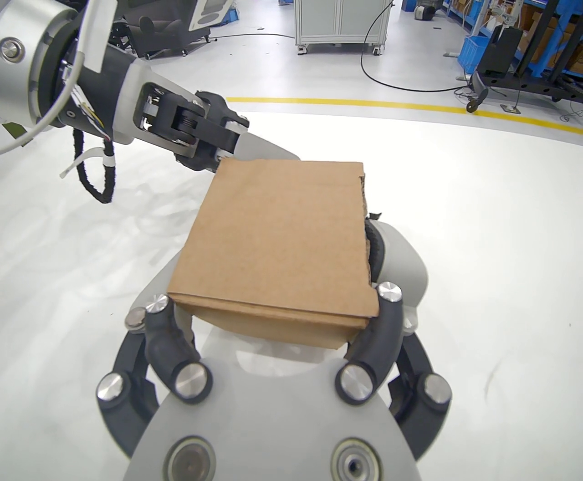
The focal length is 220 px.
What's the depth to the spot at pixel (264, 21)?
A) 7 ft
B) 19 ft
C) 12 ft
D) 30 ft
C
Find the real distance, not the image one, between the spot at pixel (316, 68) and the spot at pixel (88, 439).
A) 20 ft
B) 2 ft
C) 9 ft
D) 4 ft
C
Checking: how far is the spot at pixel (350, 112) from my camera right now?
A) 5 ft
B) 3 ft
C) 10 ft
A
Looking at this photo, what's the depth of the spot at pixel (421, 53)?
A) 4 ft
B) 7 ft
B
